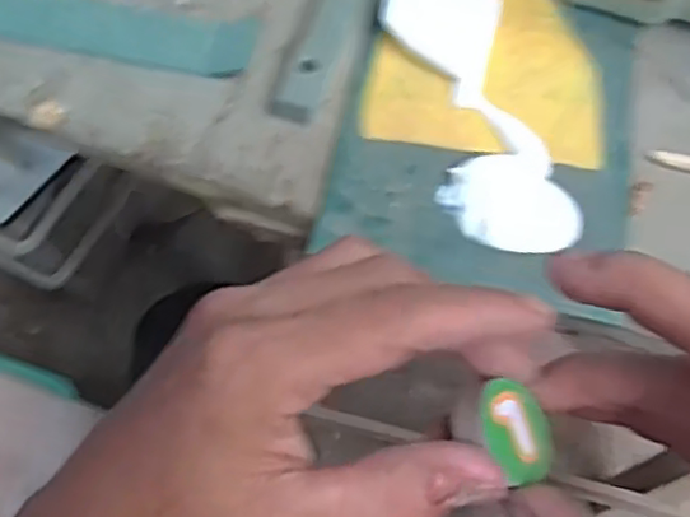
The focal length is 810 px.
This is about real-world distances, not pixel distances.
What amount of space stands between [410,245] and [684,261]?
0.131 meters

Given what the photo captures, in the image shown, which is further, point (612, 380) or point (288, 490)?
point (612, 380)

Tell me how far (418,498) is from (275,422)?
4.2cm

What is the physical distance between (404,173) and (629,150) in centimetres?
11.7

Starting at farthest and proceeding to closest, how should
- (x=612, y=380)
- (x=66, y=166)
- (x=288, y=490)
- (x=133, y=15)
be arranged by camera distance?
(x=66, y=166)
(x=133, y=15)
(x=612, y=380)
(x=288, y=490)

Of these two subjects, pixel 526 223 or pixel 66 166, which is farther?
pixel 66 166

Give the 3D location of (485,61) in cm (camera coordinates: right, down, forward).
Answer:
(7.4, -10.4, 41.9)

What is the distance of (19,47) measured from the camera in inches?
16.36

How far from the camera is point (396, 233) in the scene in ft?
1.233

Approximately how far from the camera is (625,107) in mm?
422

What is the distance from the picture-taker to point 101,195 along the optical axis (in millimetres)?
1017

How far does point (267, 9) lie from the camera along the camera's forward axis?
1.415 ft

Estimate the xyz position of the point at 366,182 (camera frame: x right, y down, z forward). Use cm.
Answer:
(1.0, -3.8, 39.4)

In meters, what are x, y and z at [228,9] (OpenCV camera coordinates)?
(-0.064, -0.137, 0.430)

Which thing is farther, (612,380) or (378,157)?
(378,157)

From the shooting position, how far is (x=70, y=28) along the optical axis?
42.1 centimetres

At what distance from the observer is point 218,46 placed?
42.1 cm

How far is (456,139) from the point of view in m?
0.405

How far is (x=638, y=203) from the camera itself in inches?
15.63

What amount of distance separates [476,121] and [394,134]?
43 mm

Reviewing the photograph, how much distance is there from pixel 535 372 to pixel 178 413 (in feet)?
0.342

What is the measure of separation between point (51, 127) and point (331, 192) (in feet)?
0.479

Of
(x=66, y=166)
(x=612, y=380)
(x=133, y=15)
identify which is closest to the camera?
(x=612, y=380)
